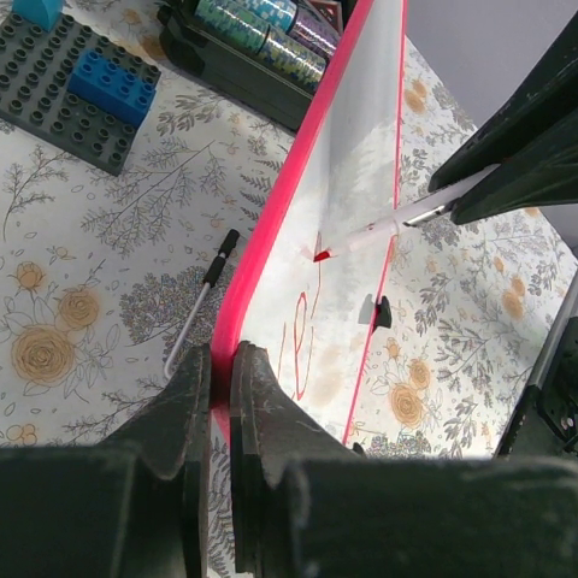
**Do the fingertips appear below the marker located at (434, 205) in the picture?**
Yes.

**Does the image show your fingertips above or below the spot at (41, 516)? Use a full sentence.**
In the image, the fingertips are above the spot at (41, 516).

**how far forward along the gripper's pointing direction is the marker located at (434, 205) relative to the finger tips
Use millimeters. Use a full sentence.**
The marker located at (434, 205) lies ahead of the gripper tips, along the gripper axis, by 76 mm.

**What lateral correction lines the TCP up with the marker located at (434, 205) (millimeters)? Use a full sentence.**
To be in line with the marker located at (434, 205), the fingertips should slide 80 mm right.

